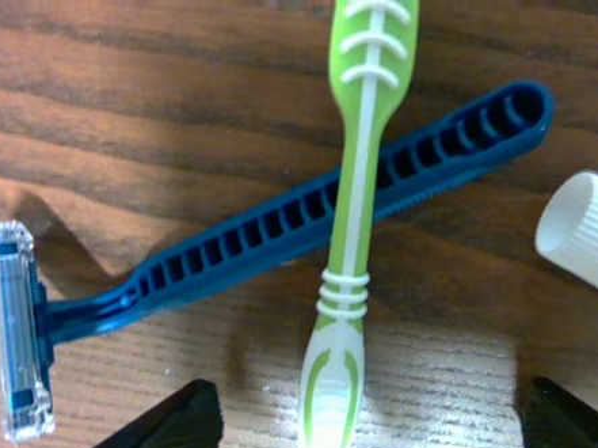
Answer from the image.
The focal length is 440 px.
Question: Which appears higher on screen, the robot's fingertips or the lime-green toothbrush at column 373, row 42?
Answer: The lime-green toothbrush at column 373, row 42.

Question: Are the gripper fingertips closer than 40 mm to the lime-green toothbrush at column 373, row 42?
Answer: No.

